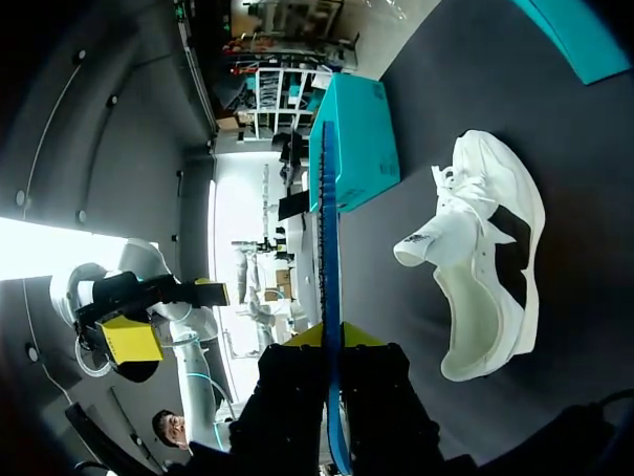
Tell me how far into the scene the surface at (170,265) sits, measured from the camera. Give it in m. Round it.

3.8 meters

Of the surface at (197,213) and the surface at (436,180), which lies nearer to the camera?

the surface at (436,180)

How do the surface at (210,172) and the surface at (437,238) compare, which is closer to the camera?

the surface at (437,238)

Tell me if the surface at (254,139) is nearer to the camera than 8 meters. Yes or no?

yes

Camera-to-surface at (265,295) range? Give it in m. Round it.

4.3 meters

